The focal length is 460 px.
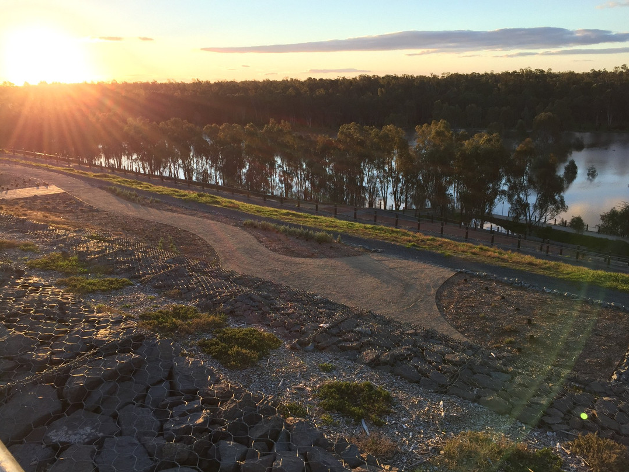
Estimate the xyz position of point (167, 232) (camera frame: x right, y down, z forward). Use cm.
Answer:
(-629, -16, 1956)

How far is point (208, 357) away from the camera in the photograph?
26.9ft

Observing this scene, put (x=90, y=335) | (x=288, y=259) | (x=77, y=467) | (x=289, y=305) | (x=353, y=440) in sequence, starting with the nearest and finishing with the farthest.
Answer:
(x=77, y=467) < (x=353, y=440) < (x=90, y=335) < (x=289, y=305) < (x=288, y=259)

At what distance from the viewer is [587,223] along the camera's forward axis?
41.8 meters

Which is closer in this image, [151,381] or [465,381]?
[151,381]

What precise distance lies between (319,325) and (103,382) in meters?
4.87

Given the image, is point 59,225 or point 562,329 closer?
point 562,329

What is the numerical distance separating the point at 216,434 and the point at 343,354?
3.82 metres

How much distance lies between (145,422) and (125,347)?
6.32 ft

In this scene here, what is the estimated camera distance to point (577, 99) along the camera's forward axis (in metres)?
77.8

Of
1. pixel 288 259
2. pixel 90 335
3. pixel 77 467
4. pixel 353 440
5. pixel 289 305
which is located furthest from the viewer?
pixel 288 259

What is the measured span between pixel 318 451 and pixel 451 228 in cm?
2816

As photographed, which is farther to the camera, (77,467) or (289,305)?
(289,305)

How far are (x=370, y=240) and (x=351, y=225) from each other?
4.87m

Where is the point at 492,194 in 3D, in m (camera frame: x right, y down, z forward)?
(15.50, -3.58, 39.70)

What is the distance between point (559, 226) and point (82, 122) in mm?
66356

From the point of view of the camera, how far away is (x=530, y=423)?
6815 millimetres

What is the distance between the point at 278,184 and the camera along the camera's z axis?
59246 mm

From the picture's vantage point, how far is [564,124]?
72.2m

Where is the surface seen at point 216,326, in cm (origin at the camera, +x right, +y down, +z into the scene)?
(-202, 186, 940)

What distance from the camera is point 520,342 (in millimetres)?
10886

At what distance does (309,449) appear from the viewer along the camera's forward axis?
5.29m

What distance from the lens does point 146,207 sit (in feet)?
83.7
